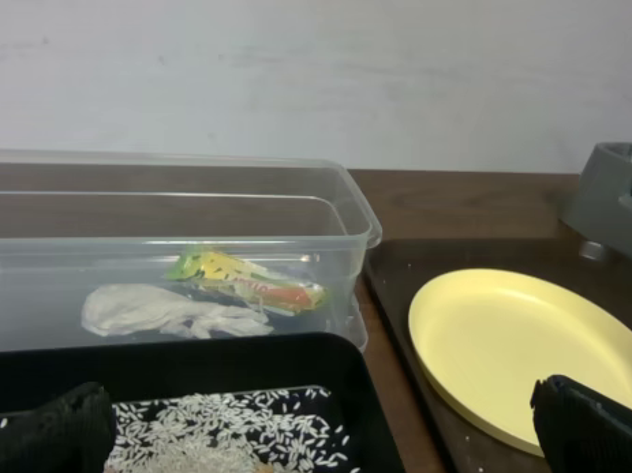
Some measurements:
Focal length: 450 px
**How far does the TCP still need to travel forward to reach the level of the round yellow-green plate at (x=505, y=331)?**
About 8.8 inches

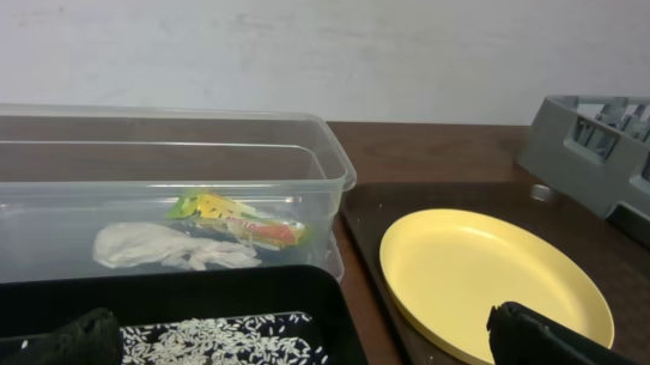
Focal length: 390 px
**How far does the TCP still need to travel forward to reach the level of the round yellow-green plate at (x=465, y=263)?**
About 8.8 inches

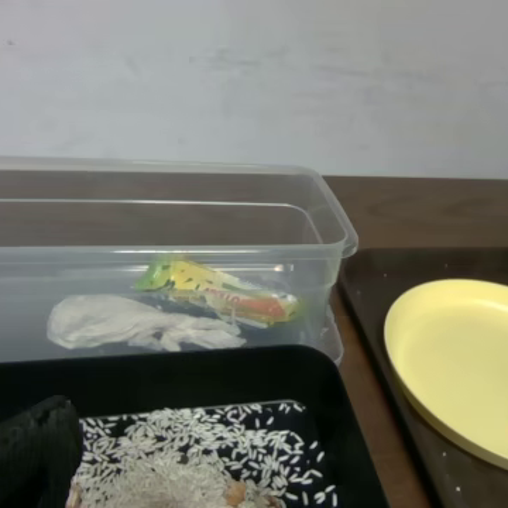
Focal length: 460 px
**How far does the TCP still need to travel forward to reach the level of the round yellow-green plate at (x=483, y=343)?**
About 8.8 inches

